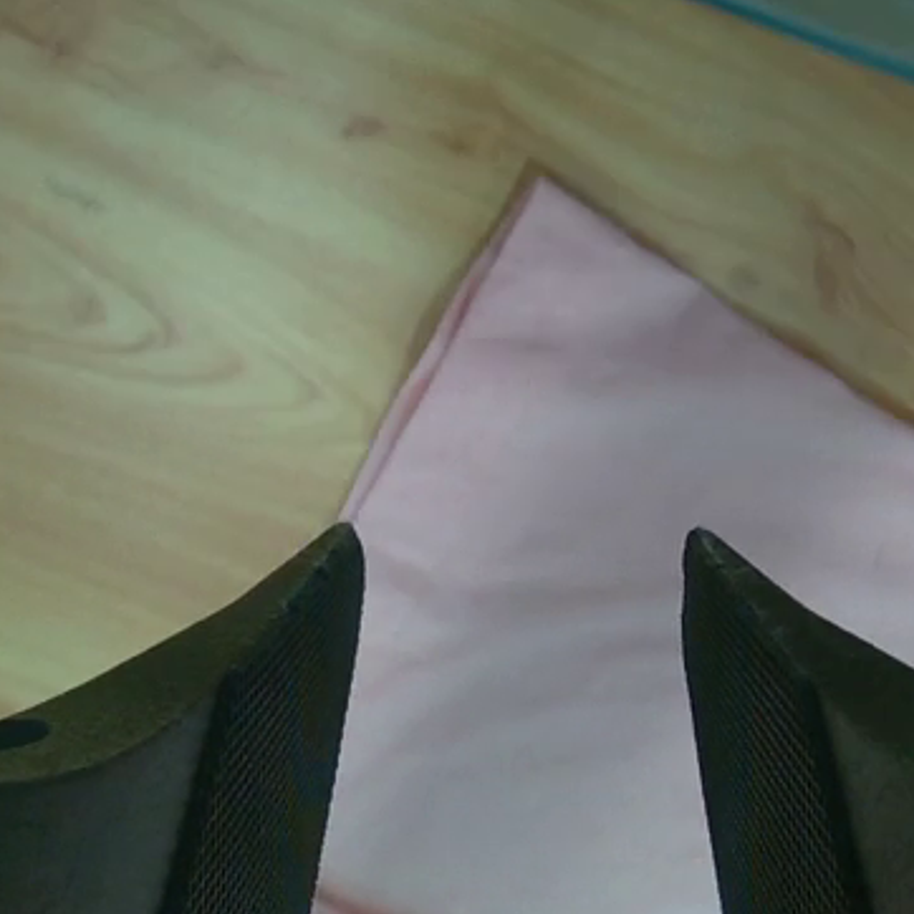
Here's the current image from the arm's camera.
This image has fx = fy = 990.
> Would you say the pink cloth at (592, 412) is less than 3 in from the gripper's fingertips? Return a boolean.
false
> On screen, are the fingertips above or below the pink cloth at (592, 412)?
below
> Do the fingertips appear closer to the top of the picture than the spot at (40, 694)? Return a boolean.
true
